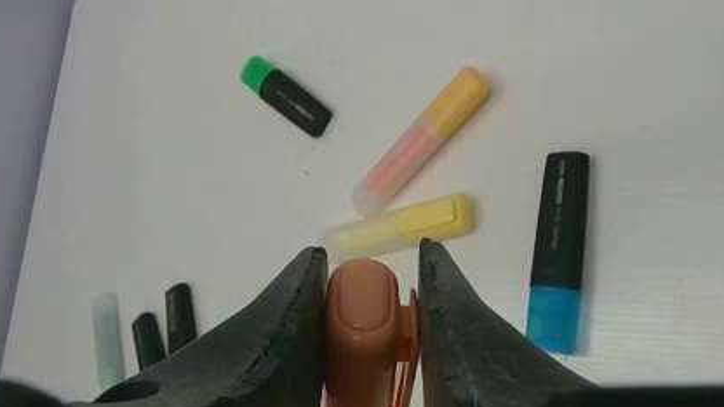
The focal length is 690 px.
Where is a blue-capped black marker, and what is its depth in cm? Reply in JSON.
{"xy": [563, 209], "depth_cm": 35.4}
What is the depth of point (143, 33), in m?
0.713
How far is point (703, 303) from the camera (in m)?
0.312
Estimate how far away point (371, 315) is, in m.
0.125
